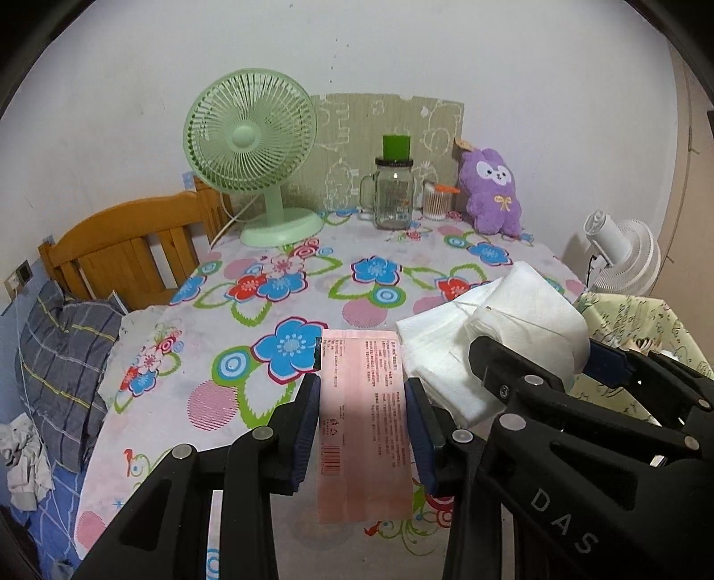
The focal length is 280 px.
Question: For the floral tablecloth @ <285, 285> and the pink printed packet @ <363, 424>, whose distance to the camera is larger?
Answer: the floral tablecloth

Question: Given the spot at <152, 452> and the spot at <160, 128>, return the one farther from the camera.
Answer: the spot at <160, 128>

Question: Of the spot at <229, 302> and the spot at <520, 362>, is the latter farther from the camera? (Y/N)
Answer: N

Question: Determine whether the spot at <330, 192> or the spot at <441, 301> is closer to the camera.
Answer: the spot at <441, 301>

